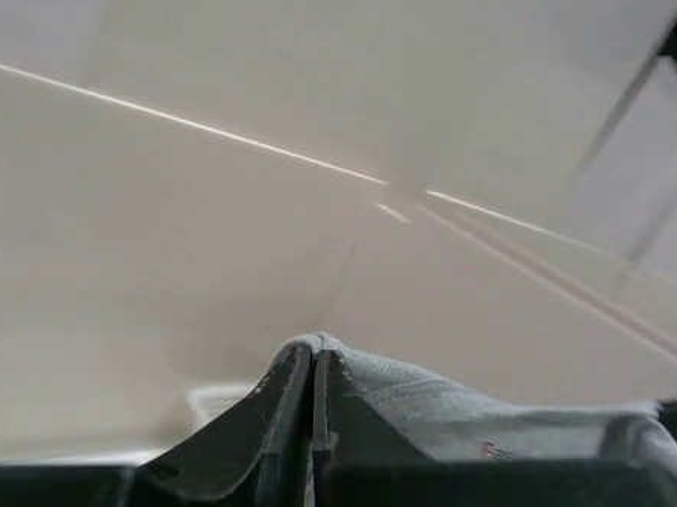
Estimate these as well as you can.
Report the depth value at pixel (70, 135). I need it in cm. 66.4 cm
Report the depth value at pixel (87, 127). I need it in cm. 67.1 cm
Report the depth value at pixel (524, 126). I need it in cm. 120.5 cm
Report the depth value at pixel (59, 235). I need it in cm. 71.2 cm
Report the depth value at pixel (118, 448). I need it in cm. 94.4 cm
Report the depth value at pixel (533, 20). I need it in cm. 107.5 cm
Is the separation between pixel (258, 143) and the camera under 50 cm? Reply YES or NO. NO
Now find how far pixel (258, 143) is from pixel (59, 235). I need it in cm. 29.4 cm
